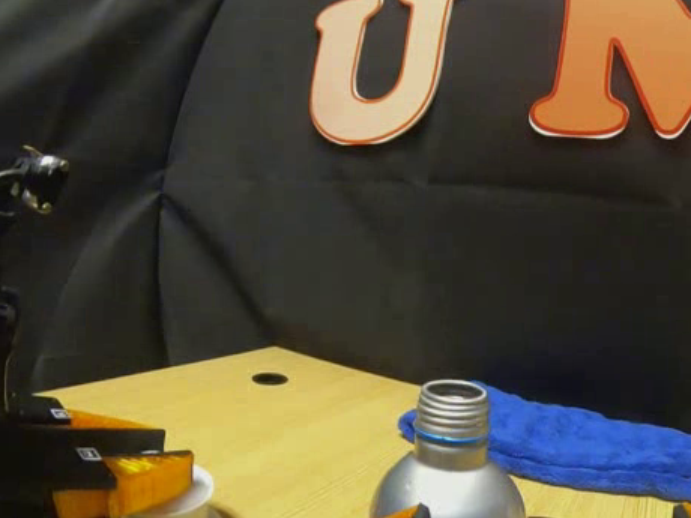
Based on this photo, what's the distance between the spot at pixel x=476, y=216 and the spot at pixel x=203, y=292? Measure in centimeters.
About 61.9 cm.
Based on this photo, what's the distance between the spot at pixel x=337, y=448 and the spot at pixel x=383, y=367? Measure in centimeters.
About 24.8 cm.
Based on this photo, what's the distance between the spot at pixel x=534, y=11 and the spot at pixel x=200, y=63? Measure in centimeters.
About 78.4 cm.
How do the spot at pixel x=476, y=216 and the spot at pixel x=337, y=448 compare, which is closer to the camera?
The spot at pixel x=337, y=448.
how much further is the spot at pixel x=203, y=292 than the spot at pixel x=332, y=395 from the cam
Measure in centimeters.
About 33.3 cm.
Let me know whether the spot at pixel x=534, y=11 is farther from the camera than 110 cm. Answer yes or no.
No.
Okay, the spot at pixel x=200, y=63 versus the spot at pixel x=383, y=367: which one's closer to the camera?
The spot at pixel x=383, y=367.
